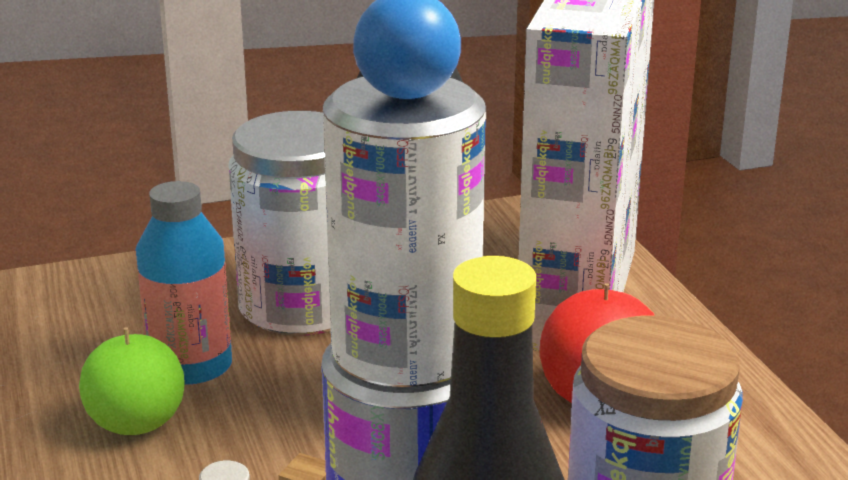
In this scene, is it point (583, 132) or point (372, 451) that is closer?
point (372, 451)

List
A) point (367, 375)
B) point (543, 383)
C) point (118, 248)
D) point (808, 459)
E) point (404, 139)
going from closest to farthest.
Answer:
point (404, 139) → point (367, 375) → point (808, 459) → point (543, 383) → point (118, 248)

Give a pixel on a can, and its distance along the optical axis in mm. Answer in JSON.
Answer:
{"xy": [400, 226], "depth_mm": 549}

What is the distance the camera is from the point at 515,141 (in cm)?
328.6

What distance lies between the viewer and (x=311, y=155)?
2.795 feet

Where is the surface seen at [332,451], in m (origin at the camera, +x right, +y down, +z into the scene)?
(-0.041, 0.095, 0.618)

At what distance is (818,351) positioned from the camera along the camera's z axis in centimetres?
261.2

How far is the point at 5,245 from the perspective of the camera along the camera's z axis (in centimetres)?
300.3

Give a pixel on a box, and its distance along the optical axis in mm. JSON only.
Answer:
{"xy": [582, 146], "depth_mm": 820}

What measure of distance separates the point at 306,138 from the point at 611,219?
0.653 ft

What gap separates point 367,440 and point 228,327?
28.8 cm

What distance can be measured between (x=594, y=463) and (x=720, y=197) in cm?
264.3

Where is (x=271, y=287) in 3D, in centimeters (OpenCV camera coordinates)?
(-9.8, 3.1, 88.9)

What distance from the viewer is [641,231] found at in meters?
2.165

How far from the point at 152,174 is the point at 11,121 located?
0.548 meters

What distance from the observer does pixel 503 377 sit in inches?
19.76

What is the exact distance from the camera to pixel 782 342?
2641 mm

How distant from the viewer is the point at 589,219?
2.757 feet

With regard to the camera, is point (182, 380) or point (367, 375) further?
point (182, 380)
